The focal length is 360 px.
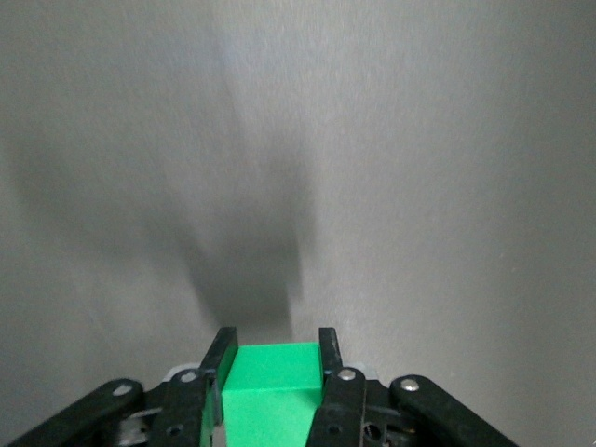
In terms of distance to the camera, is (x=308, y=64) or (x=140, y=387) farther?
(x=308, y=64)

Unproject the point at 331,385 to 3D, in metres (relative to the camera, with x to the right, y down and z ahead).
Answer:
(0.009, 0.049, 0.112)

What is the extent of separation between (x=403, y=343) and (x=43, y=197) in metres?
0.202

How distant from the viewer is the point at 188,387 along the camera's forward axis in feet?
0.362

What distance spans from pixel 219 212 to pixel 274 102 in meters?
0.061

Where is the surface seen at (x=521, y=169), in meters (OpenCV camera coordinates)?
(0.119, -0.031, 0.193)

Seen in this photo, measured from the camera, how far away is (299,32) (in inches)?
6.74

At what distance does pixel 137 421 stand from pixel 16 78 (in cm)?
16.0

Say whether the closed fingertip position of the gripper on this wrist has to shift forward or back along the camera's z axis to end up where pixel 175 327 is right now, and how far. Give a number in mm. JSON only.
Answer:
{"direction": "forward", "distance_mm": 26}

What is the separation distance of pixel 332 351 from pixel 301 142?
0.100m

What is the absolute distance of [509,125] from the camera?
188 mm

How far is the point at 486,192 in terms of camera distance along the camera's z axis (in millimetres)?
193

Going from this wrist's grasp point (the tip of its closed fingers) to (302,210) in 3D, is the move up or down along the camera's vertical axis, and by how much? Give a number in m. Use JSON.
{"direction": "up", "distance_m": 0.071}

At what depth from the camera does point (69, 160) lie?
0.171 meters

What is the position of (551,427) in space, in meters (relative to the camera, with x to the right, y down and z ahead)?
(0.156, 0.125, 0.223)

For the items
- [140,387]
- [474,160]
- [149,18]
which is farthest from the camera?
[474,160]

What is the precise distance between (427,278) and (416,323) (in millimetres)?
26

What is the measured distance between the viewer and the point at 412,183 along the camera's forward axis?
0.619 ft

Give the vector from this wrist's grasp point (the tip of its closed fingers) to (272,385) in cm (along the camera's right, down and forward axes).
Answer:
(0.0, -0.7, -3.7)

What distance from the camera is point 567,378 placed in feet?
0.715

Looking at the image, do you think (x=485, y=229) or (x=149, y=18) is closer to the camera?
(x=149, y=18)

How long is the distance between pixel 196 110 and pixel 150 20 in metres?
0.044

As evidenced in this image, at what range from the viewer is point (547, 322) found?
0.210m

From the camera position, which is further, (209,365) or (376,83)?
(376,83)

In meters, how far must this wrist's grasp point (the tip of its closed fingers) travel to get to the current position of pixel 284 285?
0.042

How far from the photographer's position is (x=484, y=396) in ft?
0.704

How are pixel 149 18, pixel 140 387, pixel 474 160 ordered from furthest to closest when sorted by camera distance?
pixel 474 160, pixel 149 18, pixel 140 387
